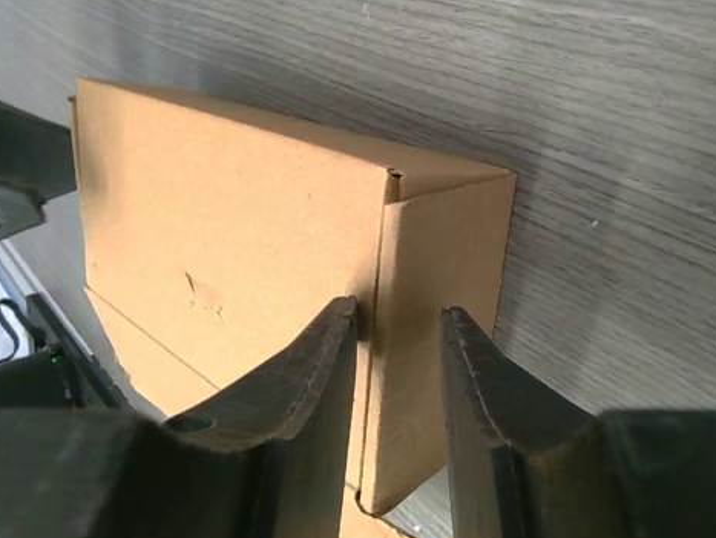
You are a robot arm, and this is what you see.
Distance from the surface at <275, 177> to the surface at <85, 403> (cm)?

approx 40.2 centimetres

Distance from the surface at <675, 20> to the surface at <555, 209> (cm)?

approx 5.4 centimetres

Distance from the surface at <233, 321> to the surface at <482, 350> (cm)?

approx 10.8 centimetres

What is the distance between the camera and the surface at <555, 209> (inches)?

The depth is 6.2 inches.

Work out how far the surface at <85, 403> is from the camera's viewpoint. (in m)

The surface at <85, 403> sits about 0.494 metres away.

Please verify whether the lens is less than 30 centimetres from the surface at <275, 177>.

yes

